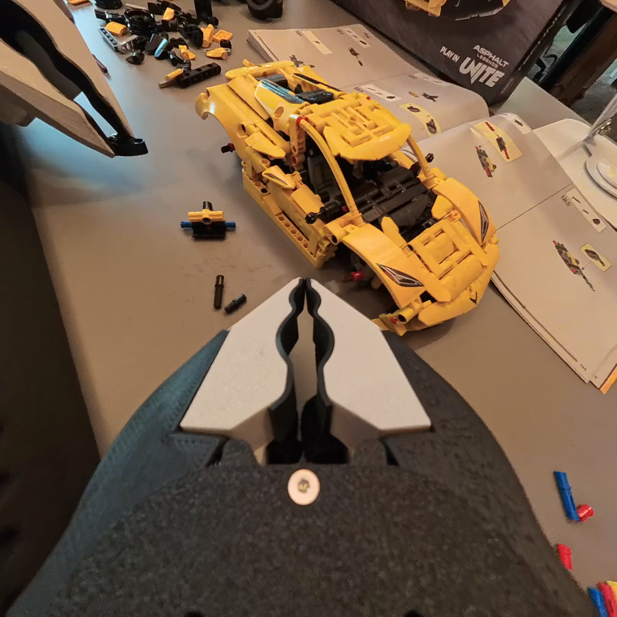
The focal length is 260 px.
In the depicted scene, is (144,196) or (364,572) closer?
(364,572)

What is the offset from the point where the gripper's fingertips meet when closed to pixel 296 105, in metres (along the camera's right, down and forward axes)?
(-0.007, -0.124, 0.025)

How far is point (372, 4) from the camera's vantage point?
0.389 m

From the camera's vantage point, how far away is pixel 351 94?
0.192 m

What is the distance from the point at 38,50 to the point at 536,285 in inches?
16.02

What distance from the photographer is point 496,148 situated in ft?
0.899

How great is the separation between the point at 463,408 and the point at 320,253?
0.139m

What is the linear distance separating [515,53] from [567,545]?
48.2 cm

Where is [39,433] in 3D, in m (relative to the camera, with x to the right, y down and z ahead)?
(-0.123, 0.057, 0.118)

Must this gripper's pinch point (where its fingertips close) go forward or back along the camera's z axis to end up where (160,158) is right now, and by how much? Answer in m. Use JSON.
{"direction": "forward", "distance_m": 0.072}

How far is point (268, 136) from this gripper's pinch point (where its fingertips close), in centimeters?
11.7

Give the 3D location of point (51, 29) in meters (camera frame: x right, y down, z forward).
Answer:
(-0.153, -0.167, 0.155)

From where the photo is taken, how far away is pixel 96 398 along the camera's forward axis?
5.57 inches

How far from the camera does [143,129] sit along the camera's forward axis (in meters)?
0.236

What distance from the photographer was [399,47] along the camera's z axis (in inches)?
15.56

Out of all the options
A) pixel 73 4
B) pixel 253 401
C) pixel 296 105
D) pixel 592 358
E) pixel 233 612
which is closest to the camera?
pixel 233 612

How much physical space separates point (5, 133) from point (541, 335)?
44.8 cm

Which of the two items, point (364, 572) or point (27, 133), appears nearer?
point (364, 572)

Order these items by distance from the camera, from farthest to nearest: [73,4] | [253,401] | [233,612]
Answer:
[73,4] → [253,401] → [233,612]

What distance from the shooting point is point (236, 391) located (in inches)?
2.87

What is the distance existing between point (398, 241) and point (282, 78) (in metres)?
0.172

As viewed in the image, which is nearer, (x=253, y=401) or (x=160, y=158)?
(x=253, y=401)

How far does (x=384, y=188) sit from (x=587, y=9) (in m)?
1.733

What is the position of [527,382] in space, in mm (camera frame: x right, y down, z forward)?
(158, 54, 187)

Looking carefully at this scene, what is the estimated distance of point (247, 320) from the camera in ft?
0.330

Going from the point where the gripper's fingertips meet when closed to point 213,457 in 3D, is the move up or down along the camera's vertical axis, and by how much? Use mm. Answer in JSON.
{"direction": "down", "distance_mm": 49}

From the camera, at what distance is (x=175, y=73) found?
0.860 ft
